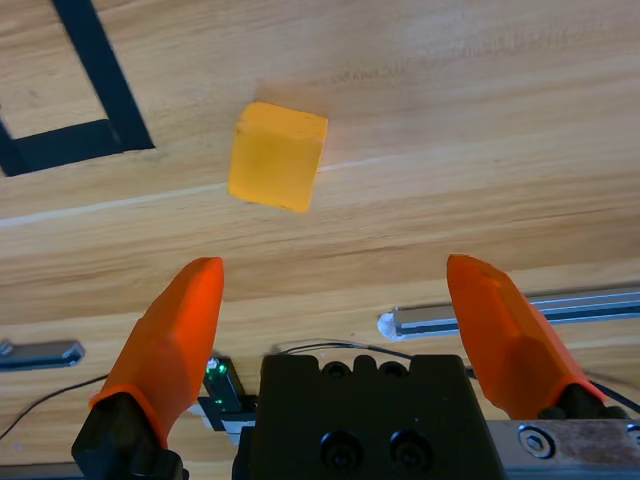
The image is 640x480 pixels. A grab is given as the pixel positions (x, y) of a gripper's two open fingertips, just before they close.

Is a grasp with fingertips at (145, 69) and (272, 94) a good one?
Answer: No

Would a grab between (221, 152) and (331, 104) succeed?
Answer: Yes

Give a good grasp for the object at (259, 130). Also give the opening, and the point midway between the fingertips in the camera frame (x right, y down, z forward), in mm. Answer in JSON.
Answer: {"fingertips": [[223, 132], [340, 160]], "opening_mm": 63, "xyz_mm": [-20, -53, 206]}

